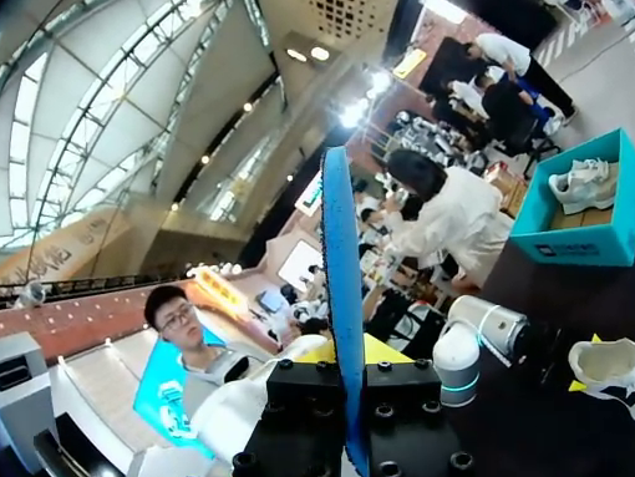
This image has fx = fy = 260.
* **the spot at pixel (169, 84) depth:** 3.69 meters
* **distance between the spot at pixel (268, 99) and the spot at pixel (427, 60):** 3.92 meters
* **the spot at pixel (268, 99) depth estimate:** 5.73 meters
* **proximity winner the spot at pixel (249, 165) vs the spot at pixel (433, 80):** The spot at pixel (433, 80)
